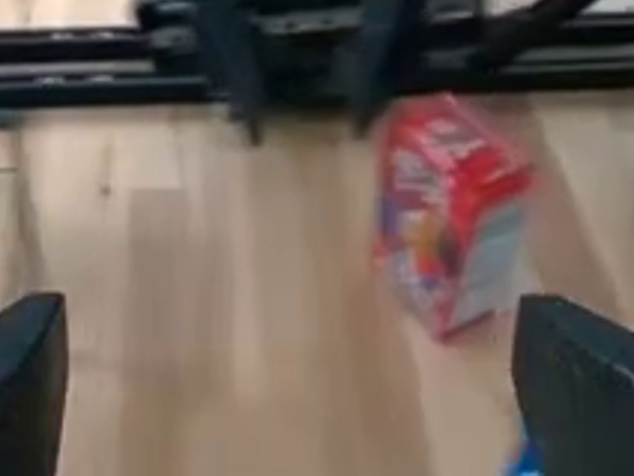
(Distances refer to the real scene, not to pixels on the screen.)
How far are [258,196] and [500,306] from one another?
17.3cm

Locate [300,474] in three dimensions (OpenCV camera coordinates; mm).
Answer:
(-10, 122, 517)

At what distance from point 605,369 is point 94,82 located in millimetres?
648

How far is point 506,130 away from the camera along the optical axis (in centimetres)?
71.9

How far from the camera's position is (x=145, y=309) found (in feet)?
1.905

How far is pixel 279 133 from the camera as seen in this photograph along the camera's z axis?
699 millimetres

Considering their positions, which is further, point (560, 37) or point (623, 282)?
point (560, 37)

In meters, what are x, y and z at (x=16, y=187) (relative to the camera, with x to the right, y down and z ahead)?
(-0.140, -0.024, 0.439)

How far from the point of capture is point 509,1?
83.4cm

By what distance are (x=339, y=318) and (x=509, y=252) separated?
10.8 centimetres

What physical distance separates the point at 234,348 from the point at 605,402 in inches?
19.11

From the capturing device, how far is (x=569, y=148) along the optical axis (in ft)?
2.330

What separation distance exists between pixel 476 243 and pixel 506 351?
8.8cm

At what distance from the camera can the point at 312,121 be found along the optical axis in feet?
2.329

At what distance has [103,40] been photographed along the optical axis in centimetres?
72.7

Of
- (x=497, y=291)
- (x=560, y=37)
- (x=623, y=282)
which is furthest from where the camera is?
(x=560, y=37)

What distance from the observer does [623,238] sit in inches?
25.67

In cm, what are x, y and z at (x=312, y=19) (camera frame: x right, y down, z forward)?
(-0.3, -11.4, 50.4)

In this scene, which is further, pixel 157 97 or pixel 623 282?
pixel 157 97

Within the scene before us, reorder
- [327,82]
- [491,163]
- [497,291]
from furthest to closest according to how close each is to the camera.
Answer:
[327,82] > [497,291] > [491,163]

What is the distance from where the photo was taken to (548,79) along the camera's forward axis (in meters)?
0.747

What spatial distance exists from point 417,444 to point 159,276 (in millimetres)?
185

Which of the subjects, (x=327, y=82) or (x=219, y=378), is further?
(x=327, y=82)
